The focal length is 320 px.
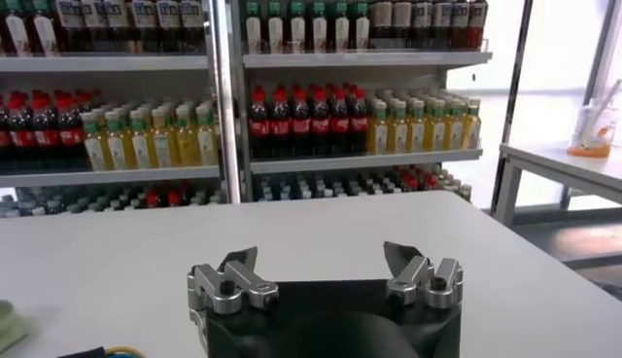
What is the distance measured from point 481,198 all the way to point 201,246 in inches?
72.76

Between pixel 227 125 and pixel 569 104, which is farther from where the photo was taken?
pixel 569 104

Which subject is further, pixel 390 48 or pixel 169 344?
pixel 390 48

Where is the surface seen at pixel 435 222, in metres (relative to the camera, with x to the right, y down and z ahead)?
(0.205, 0.067, 0.544)

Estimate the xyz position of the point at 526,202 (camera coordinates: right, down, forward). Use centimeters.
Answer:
(144.6, 13.6, 218.7)

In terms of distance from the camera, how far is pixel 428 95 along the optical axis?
1.317 m

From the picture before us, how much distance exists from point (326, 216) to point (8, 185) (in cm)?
112.7

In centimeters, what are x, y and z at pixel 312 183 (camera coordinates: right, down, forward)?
(-1.0, 0.2, 134.8)

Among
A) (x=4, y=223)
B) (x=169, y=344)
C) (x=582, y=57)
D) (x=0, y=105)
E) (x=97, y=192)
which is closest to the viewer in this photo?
(x=169, y=344)

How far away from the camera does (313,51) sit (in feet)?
3.648

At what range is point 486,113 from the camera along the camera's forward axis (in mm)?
1766

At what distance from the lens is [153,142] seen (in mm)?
1096

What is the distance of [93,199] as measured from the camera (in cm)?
124.4

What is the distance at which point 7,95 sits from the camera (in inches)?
46.00

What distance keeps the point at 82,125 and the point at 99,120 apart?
0.058m

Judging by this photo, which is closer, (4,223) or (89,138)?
(4,223)

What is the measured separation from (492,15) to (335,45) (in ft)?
3.283

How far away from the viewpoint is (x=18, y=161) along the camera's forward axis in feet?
3.454

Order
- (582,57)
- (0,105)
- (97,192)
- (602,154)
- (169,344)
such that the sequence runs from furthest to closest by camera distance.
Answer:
(582,57), (97,192), (0,105), (602,154), (169,344)

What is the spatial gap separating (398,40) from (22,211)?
1.455 metres

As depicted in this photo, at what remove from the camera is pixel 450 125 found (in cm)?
120.5

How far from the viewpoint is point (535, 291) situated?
37.5 centimetres

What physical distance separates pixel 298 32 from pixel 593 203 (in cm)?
239.1
